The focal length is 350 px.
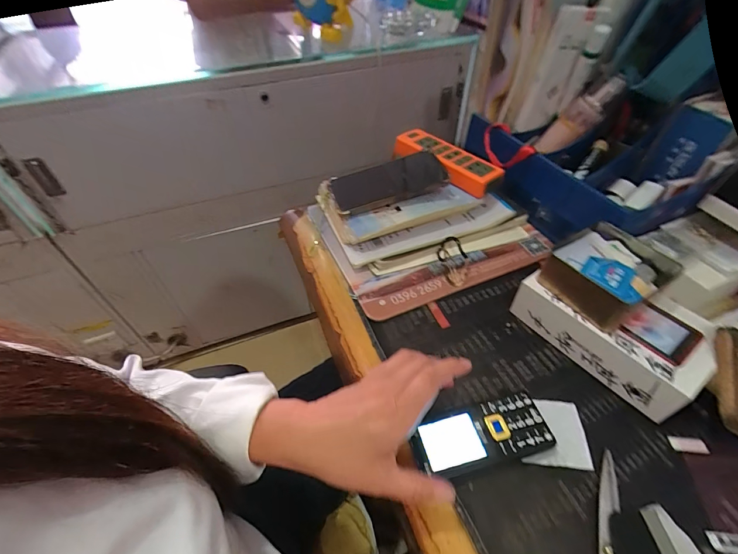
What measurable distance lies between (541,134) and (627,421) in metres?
0.418

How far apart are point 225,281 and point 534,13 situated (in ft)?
3.204

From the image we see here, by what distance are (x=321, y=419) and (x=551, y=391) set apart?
0.239 meters

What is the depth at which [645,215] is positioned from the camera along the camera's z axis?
1.400 ft

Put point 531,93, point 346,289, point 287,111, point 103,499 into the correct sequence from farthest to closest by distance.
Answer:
point 287,111
point 531,93
point 346,289
point 103,499

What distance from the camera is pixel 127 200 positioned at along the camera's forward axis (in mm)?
811

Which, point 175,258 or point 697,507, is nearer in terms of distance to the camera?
point 697,507

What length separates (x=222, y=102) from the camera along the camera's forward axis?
0.719 meters

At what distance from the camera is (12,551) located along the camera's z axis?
0.495 ft

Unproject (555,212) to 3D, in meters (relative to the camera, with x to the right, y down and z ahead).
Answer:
(0.270, -0.093, 0.506)

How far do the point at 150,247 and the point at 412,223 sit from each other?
76.7 cm

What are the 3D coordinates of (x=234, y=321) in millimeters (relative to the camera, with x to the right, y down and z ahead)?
(-462, 152, 1203)

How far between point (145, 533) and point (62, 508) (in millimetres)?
43

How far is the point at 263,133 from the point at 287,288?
493 mm

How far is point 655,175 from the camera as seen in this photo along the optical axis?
47.8cm

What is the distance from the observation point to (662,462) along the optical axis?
315mm

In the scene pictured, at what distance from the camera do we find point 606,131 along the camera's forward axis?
0.504 meters

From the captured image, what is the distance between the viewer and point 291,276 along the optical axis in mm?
1140

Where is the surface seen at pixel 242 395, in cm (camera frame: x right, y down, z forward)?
(-10.9, 10.2, 30.0)

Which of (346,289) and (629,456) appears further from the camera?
(346,289)

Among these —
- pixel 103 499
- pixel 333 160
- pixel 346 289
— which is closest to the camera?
pixel 103 499

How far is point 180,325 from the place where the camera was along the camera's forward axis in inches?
44.69

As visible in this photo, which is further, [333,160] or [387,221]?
[333,160]
